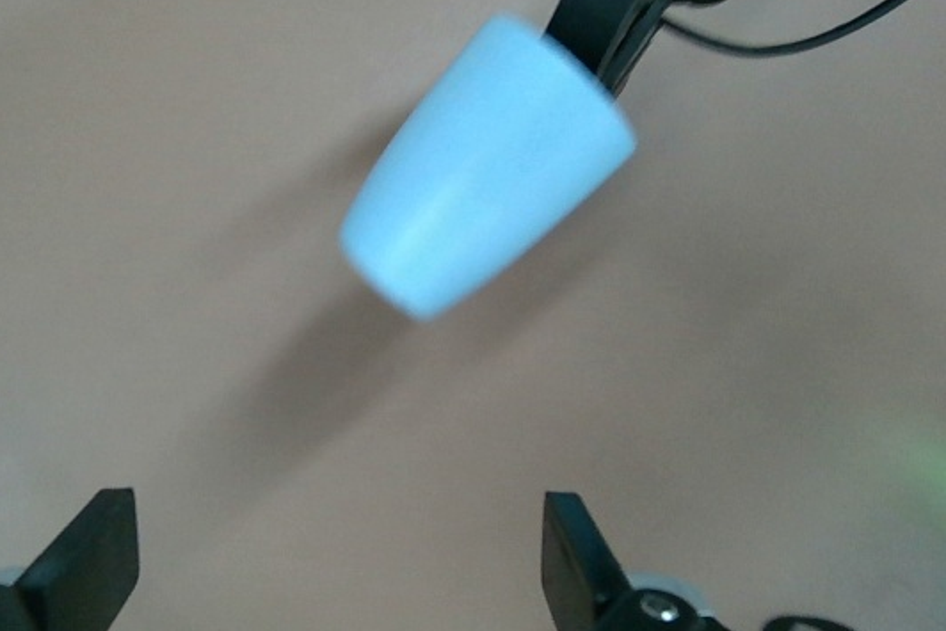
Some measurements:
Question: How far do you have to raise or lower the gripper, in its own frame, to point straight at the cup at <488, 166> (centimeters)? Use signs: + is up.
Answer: +9.5

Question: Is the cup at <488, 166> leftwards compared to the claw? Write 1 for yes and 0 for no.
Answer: 0

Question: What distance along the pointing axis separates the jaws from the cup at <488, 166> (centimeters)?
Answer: 12.3

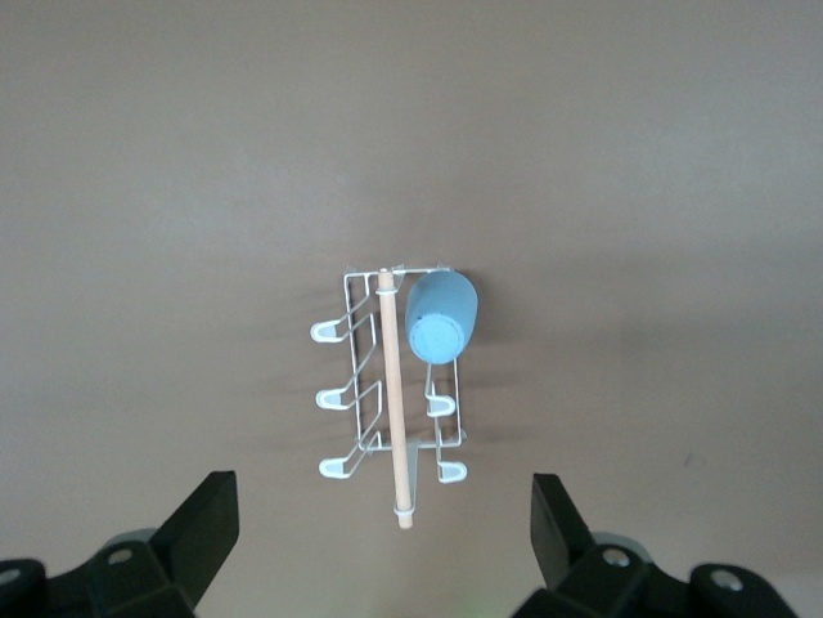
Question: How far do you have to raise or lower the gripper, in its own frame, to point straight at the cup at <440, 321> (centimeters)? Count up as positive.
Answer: +3.0

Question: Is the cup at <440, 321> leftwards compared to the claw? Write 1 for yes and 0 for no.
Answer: 0

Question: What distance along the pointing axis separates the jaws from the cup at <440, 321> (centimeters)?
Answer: 30.2

